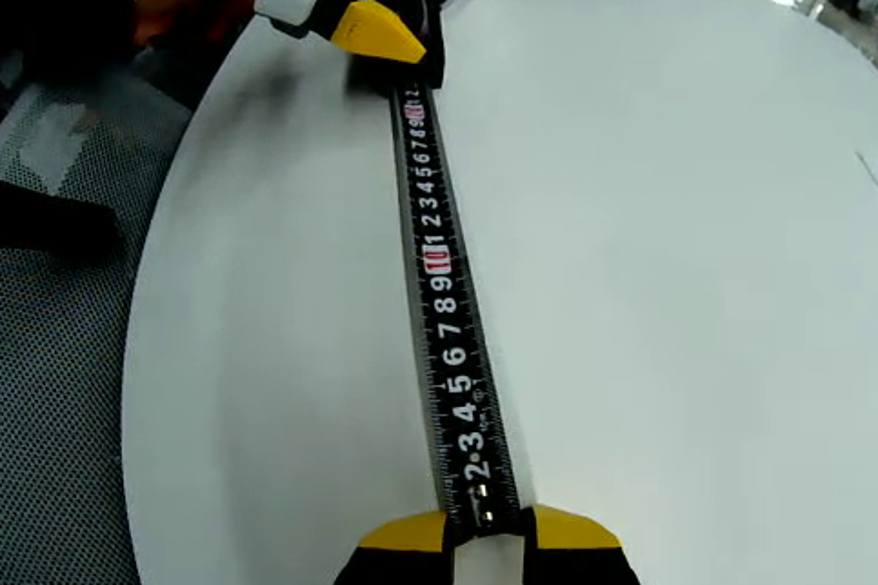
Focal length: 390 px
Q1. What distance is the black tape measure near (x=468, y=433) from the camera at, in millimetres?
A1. The camera is 112 millimetres from the black tape measure near (x=468, y=433).

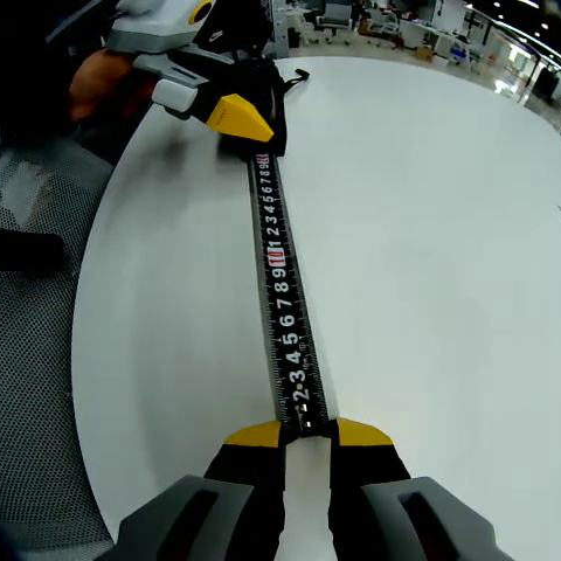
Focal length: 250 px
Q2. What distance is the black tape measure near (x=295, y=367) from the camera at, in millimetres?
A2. The camera is 114 millimetres from the black tape measure near (x=295, y=367).

